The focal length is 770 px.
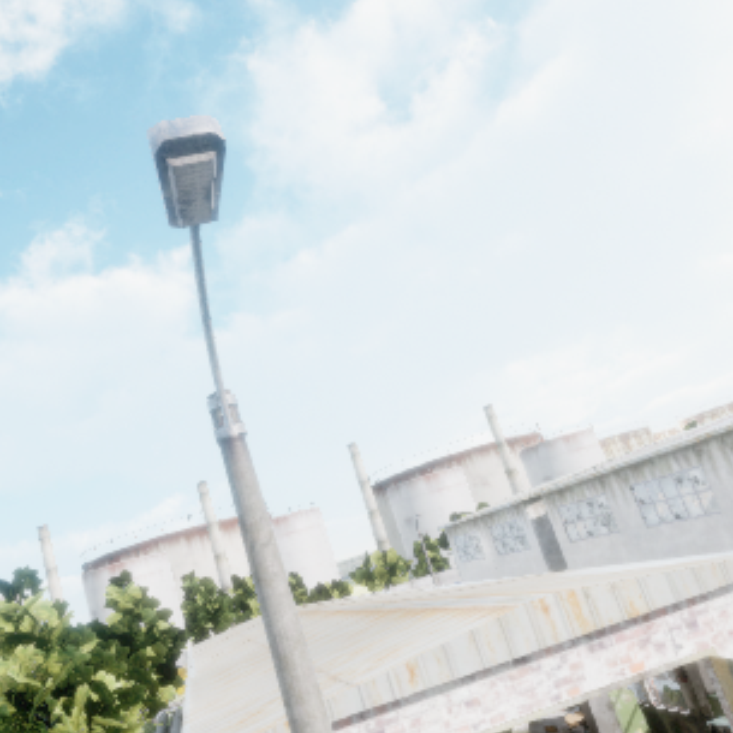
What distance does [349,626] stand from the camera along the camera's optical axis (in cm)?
2221

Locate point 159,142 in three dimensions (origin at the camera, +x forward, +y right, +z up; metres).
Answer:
(4.93, -1.38, 1.45)

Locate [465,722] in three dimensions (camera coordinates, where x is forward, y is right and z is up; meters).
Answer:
(12.94, 1.53, -5.92)

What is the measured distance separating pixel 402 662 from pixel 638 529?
96.4 ft

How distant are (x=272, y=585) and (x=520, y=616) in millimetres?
8149

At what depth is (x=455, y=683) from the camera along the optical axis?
13.1 meters

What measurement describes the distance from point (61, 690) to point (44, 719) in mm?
1231

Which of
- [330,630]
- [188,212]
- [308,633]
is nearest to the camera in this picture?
[188,212]

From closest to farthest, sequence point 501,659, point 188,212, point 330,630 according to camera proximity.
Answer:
point 188,212 < point 501,659 < point 330,630

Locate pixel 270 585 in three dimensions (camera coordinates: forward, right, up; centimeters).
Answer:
(642, -85, -186)

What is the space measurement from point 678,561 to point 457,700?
7.87 meters

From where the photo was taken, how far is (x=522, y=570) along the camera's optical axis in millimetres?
52934

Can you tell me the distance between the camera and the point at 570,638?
13.5m

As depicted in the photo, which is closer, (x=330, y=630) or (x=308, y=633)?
(x=330, y=630)

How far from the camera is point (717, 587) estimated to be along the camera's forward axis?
47.2 ft

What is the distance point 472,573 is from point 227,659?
3567 cm

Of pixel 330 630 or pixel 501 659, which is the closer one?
pixel 501 659

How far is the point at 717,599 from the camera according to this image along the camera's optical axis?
14.6m

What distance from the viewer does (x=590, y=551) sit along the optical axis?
44.1 meters

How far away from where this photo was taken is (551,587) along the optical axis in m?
16.1

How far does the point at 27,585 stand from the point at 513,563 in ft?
123

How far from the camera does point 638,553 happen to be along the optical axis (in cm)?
3977
